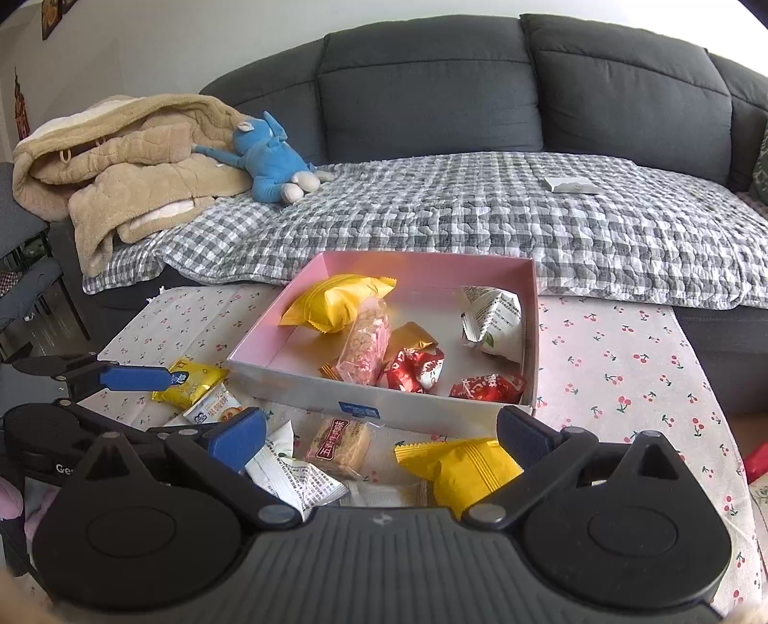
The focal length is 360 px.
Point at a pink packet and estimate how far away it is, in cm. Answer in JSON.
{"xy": [361, 360], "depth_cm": 26.6}
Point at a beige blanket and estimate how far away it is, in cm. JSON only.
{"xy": [105, 165], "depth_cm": 66.8}
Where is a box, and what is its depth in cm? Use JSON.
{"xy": [425, 276], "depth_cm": 40.2}
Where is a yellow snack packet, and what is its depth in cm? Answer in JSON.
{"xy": [465, 471], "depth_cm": 18.6}
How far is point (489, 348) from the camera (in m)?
0.296
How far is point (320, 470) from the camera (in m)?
0.224
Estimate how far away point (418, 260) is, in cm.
39.4
